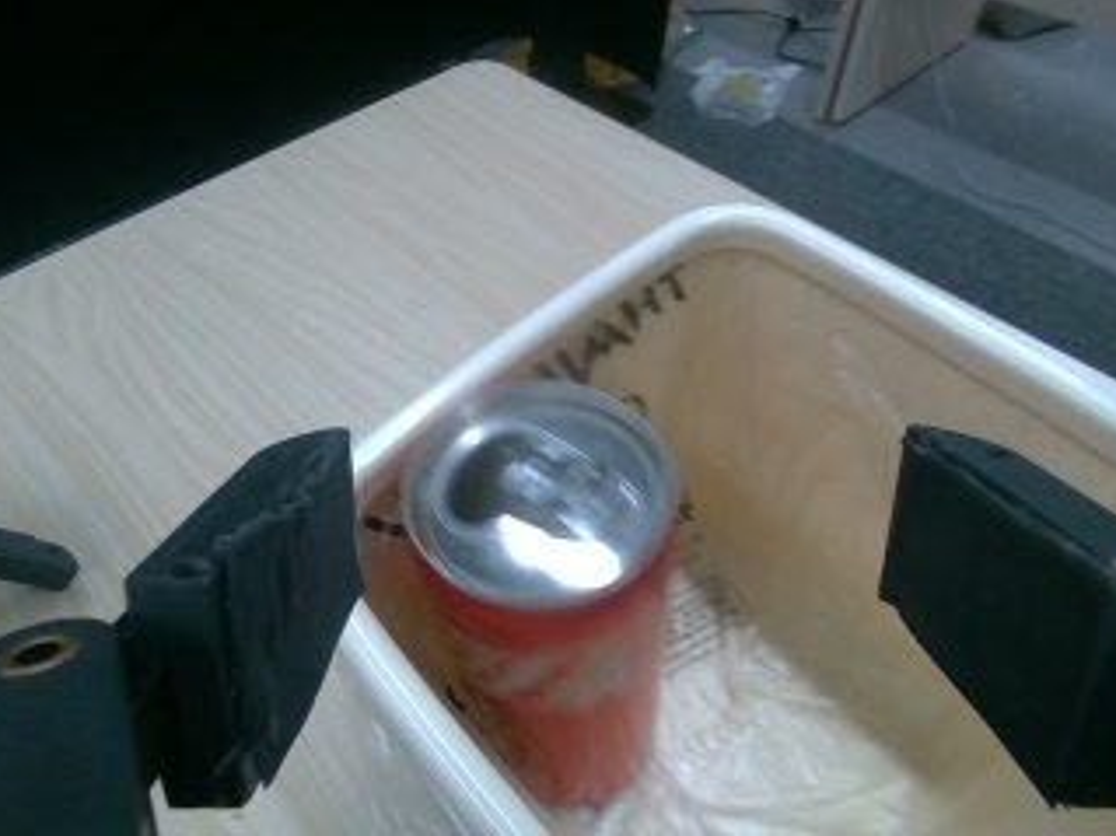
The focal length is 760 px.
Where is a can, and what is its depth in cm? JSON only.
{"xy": [540, 491], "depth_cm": 15.6}
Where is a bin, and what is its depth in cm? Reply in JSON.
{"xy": [778, 344], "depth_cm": 22.8}
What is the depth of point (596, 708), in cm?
17.8
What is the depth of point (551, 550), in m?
0.147
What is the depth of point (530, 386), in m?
0.172
